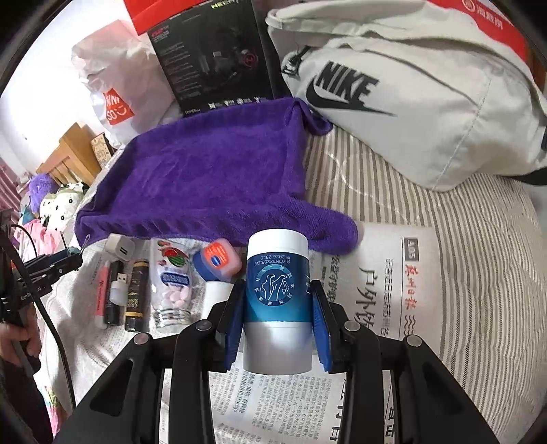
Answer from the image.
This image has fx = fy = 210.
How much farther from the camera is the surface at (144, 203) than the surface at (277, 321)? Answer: About 16.4 cm
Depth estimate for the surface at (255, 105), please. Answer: About 27.0 cm
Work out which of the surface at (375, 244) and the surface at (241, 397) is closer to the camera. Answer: The surface at (241, 397)
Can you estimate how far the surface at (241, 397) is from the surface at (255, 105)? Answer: About 34.5 cm
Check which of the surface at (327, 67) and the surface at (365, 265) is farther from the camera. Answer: The surface at (327, 67)
